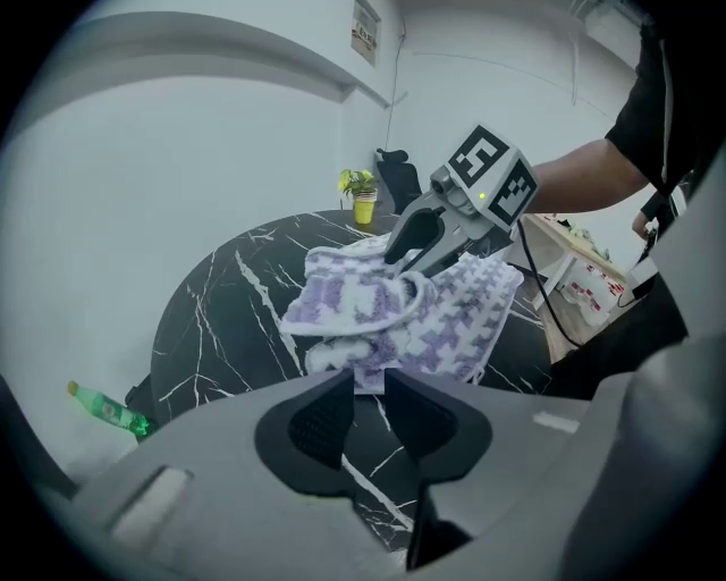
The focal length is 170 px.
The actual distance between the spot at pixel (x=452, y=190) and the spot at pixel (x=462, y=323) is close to 18.6 centimeters.
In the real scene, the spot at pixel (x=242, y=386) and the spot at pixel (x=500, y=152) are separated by 33.8 centimeters, point to point.
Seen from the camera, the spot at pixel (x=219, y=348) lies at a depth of 18.4 centimeters.
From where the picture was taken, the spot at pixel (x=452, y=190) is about 16.0 centimeters away.
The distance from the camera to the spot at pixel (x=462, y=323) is 23.7 centimeters.
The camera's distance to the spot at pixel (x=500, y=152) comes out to 9.4 centimeters.
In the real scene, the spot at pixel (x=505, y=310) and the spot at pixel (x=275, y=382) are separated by 37.7 centimeters, point to point.
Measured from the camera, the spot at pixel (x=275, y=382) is 16.5 centimeters away.
